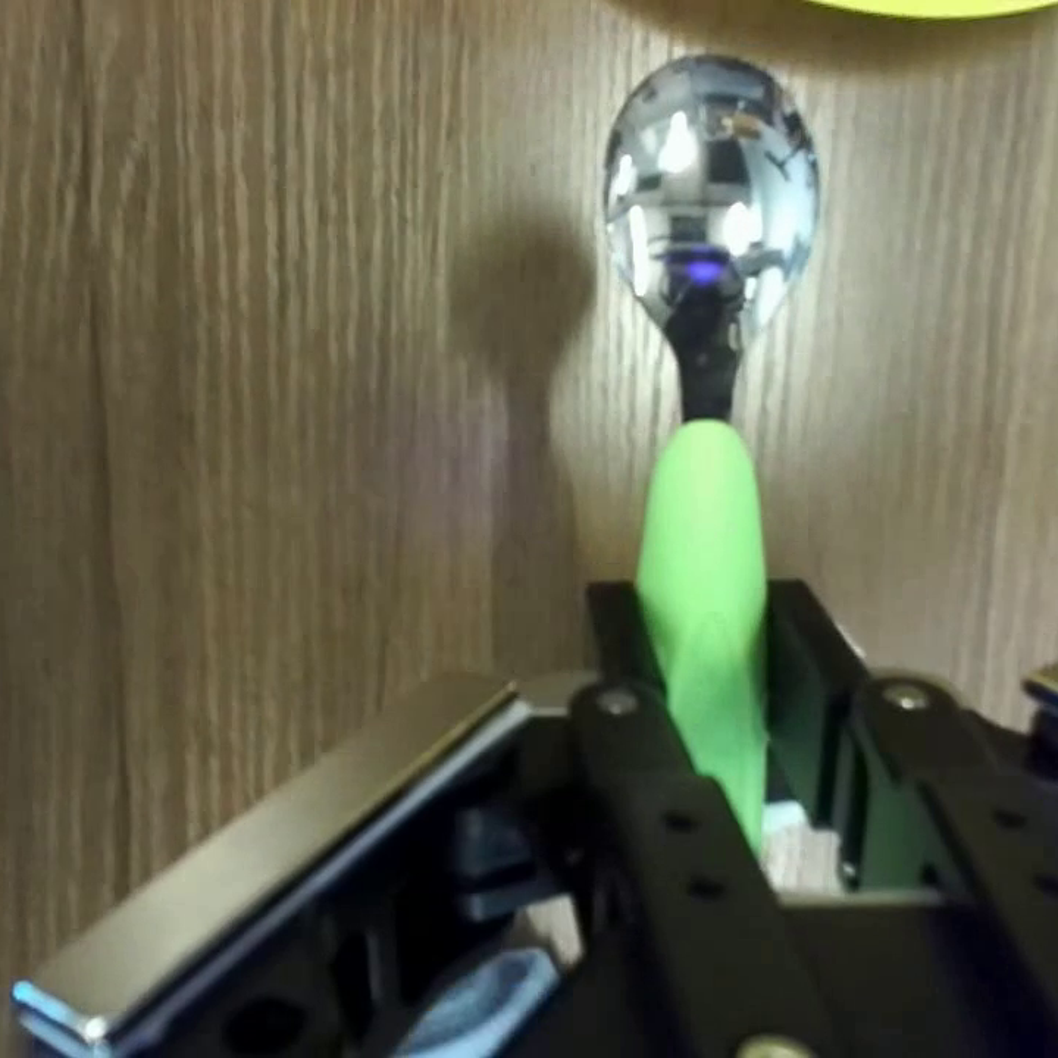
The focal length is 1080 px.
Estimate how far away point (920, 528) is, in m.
0.240
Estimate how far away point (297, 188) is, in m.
0.214
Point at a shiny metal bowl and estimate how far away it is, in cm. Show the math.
Position in the image: (713, 190)
Edge pixels: (607, 238), (813, 238)
Apparent size = 813 − 607 = 206 px
Real size ≈ 3.0 cm
Distance = focal length × real size ÷ apparent size = 1080 × 3.0 ÷ 206 = 15.7 cm
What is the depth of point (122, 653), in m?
0.226
